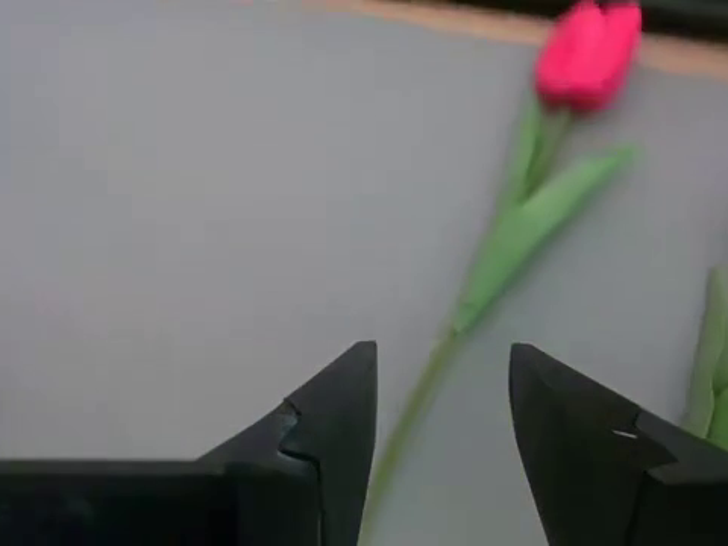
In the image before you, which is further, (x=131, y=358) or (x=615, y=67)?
(x=131, y=358)

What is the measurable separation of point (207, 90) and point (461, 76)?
13.4cm

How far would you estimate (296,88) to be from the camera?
25.1 centimetres

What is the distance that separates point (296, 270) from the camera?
235 mm

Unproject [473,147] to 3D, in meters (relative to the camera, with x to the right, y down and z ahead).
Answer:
(0.051, -0.057, 0.222)

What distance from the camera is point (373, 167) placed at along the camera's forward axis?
0.765 ft

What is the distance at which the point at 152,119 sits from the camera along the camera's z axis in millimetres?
271

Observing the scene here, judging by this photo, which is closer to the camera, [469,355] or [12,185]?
[469,355]

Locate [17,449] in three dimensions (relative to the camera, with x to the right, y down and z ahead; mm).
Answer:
(-175, 90, 259)

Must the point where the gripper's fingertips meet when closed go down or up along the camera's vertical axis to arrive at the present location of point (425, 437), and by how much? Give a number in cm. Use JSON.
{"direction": "down", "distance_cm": 5.1}

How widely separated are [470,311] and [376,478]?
0.082m

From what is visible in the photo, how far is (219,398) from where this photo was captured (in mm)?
236

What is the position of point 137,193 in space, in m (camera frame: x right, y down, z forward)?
(-0.118, -0.042, 0.266)

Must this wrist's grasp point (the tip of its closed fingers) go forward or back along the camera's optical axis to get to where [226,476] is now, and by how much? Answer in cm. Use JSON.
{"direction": "back", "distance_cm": 7.3}

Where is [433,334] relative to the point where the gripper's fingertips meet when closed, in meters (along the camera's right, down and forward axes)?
(0.012, 0.008, 0.106)

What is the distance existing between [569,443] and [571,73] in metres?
0.177

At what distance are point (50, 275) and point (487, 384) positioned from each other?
233 millimetres

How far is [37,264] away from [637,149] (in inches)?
12.03

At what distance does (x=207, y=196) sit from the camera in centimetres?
25.5

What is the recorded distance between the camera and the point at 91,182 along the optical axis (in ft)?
0.901

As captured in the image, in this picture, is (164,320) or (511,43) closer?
(511,43)

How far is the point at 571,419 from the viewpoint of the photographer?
73 mm

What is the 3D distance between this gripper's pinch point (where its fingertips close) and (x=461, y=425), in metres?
0.109

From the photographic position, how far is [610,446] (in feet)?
0.204

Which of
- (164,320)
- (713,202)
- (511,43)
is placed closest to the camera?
(713,202)

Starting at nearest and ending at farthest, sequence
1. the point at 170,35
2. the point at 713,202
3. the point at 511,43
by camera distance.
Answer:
the point at 713,202
the point at 511,43
the point at 170,35

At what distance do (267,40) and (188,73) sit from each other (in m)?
0.047
